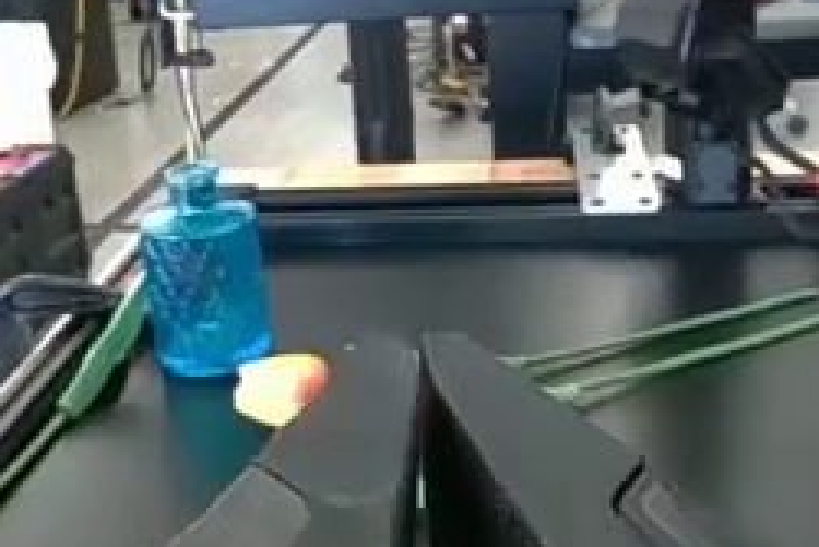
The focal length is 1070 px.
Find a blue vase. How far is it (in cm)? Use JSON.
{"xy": [204, 276], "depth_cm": 54.7}
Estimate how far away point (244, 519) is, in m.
0.066
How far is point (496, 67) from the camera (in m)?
1.089
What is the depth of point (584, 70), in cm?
104.0
